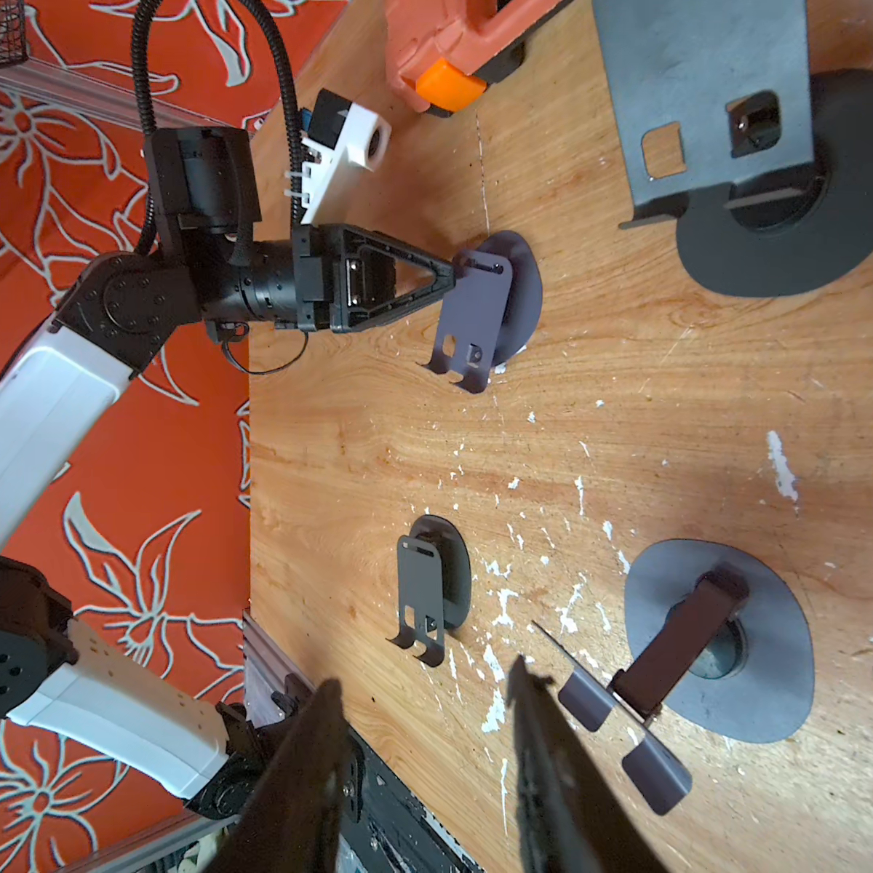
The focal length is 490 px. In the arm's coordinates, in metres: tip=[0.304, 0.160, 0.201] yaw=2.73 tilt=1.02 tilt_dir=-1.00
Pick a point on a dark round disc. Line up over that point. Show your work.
Dark round disc: at (775, 249)
Spot straight below the gripper: (788, 565)
Error right in the image ≈ -0.001 m
Error up in the image ≈ 0.125 m
Image right, in the arm's axes = (cos(yaw), sin(yaw)) = (cos(2.73), sin(2.73)) = (-0.916, 0.400)
Image up, in the arm's axes = (-sin(yaw), cos(yaw)) = (-0.400, -0.916)
Move = error right · image right + error up · image up = -0.001 · (-0.916, 0.400) + 0.125 · (-0.400, -0.916) = (-0.049, -0.115) m
Goal = tip + move = (0.304, 0.160) + (-0.049, -0.115) = (0.255, 0.045) m
Distance to move = √((-0.049)² + (-0.115)²) = 0.125 m
Lined up already (within 0.02 m)? 0.125 ≥ 0.02, so no
